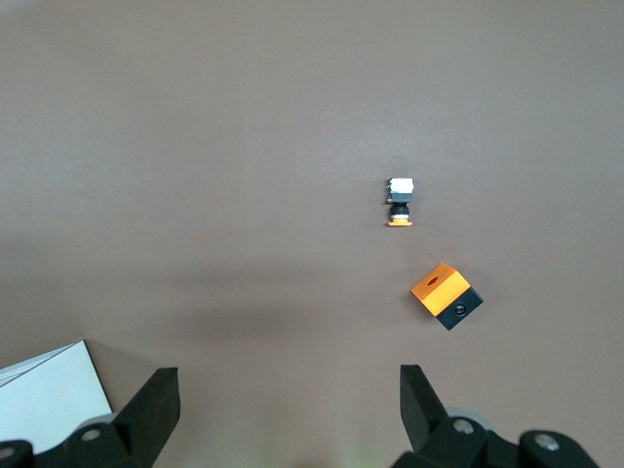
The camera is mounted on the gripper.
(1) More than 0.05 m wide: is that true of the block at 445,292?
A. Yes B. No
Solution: A.
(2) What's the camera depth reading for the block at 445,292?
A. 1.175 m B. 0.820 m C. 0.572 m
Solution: C.
